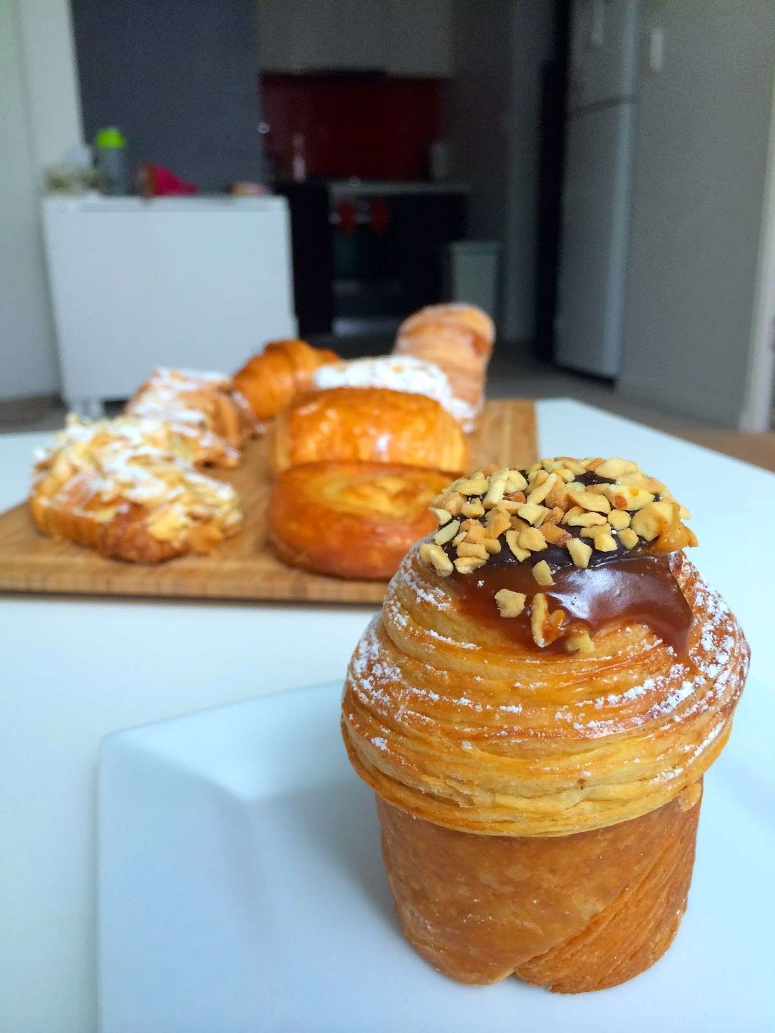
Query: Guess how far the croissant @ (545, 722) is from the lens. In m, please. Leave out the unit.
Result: 0.208
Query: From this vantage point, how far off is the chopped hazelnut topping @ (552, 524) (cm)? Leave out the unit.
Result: 22.1
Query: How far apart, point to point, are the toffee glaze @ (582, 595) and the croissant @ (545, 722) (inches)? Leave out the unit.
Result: 0.9
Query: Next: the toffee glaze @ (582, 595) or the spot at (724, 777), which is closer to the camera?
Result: toffee glaze @ (582, 595)
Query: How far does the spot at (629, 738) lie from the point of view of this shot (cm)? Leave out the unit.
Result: 21.0
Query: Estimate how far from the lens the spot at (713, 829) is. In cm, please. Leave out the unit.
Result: 25.8
